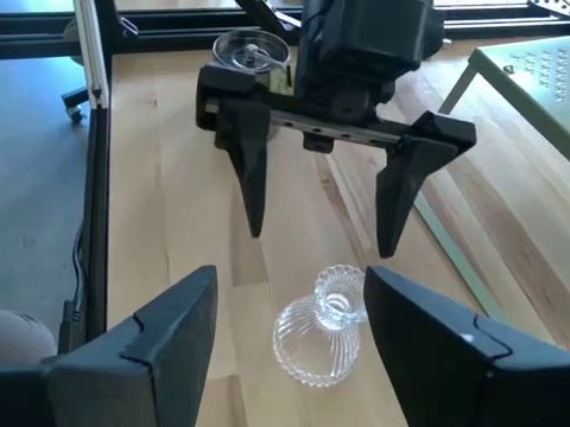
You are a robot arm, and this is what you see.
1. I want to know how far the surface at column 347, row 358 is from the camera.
30.4 centimetres
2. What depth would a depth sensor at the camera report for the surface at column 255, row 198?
23.1 centimetres
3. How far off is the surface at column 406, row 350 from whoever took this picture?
8.4 centimetres
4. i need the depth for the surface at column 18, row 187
131.0 centimetres
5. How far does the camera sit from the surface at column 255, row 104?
22.6 centimetres
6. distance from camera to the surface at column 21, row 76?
164.5 centimetres
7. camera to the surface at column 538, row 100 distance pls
27.3 centimetres
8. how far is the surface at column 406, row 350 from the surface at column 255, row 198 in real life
15.8 centimetres
